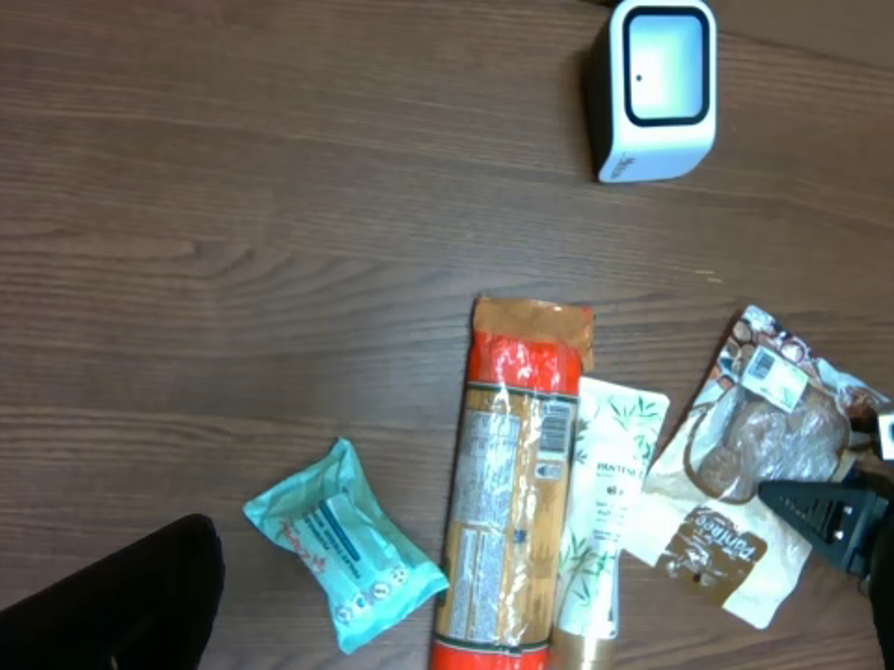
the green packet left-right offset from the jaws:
Left: 14.2 cm.
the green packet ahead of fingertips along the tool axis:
23.8 cm.
